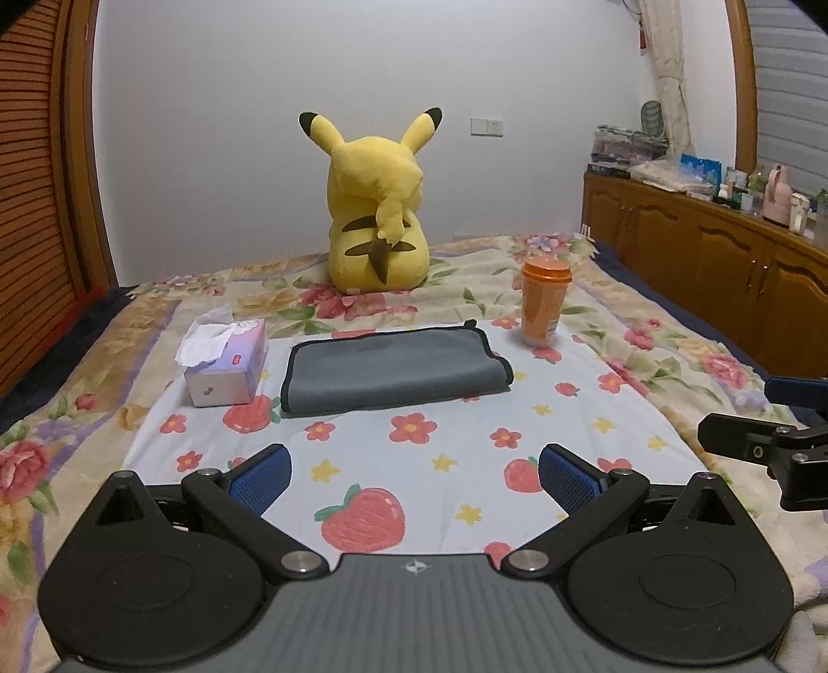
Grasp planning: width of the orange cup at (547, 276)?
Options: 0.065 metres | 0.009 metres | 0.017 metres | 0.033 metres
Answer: 0.065 metres
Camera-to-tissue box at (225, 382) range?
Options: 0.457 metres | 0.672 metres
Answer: 0.457 metres
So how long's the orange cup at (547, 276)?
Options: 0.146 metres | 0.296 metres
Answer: 0.146 metres
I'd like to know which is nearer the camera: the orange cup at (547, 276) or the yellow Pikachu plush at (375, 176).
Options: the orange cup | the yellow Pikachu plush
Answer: the orange cup
